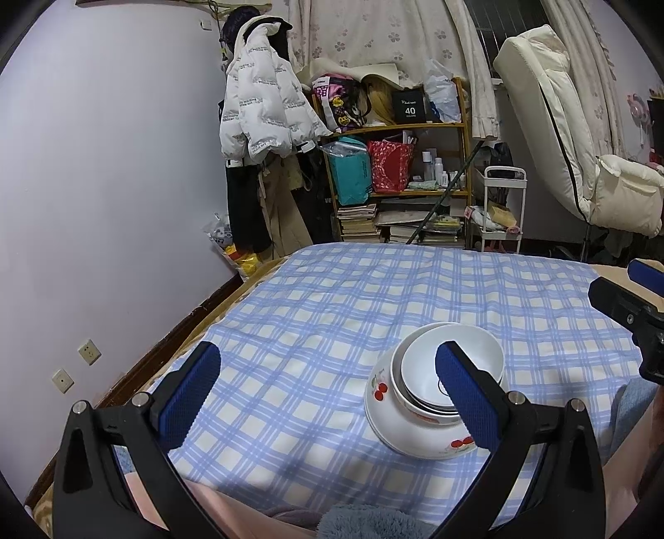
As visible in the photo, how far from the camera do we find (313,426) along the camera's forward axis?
0.282 meters

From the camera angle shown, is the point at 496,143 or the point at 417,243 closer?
the point at 496,143

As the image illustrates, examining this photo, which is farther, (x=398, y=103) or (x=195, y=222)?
(x=195, y=222)

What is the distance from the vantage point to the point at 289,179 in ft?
3.974

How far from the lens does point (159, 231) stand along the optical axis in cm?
100.8

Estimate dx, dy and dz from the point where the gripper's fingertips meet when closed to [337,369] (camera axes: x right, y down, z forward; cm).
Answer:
(1.3, 11.4, 23.2)

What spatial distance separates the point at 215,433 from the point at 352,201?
111.2 cm

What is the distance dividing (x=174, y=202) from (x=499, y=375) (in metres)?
1.334

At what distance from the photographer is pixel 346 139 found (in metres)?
1.087

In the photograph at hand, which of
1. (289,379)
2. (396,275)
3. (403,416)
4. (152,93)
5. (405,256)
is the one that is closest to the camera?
(403,416)

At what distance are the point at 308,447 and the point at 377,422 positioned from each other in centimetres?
8.9

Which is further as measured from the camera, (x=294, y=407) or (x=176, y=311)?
(x=176, y=311)

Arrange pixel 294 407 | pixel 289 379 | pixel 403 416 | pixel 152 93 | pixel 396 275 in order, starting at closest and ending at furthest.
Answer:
pixel 403 416 < pixel 294 407 < pixel 289 379 < pixel 396 275 < pixel 152 93

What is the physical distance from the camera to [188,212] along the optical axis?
1.135 meters

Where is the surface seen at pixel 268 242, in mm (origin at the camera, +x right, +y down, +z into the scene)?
(-308, -140, 1283)

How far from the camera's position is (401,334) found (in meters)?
0.391

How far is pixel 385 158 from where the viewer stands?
1.081 m

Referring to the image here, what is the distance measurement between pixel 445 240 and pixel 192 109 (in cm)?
151.9

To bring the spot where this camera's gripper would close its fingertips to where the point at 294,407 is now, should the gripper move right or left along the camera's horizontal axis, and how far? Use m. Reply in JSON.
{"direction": "left", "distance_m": 0.046}

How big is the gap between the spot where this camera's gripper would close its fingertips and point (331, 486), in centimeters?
21.9

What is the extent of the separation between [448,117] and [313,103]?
0.630 meters

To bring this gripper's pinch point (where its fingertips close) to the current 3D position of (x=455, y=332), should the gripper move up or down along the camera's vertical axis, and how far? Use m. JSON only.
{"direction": "down", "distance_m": 0.041}

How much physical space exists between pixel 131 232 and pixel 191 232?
33.5 centimetres

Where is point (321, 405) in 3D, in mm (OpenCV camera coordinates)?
(-9, 182, 312)

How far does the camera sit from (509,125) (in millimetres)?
942

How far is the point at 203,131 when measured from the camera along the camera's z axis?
1.126 metres

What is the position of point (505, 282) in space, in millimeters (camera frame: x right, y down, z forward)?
(368, 25, 443)
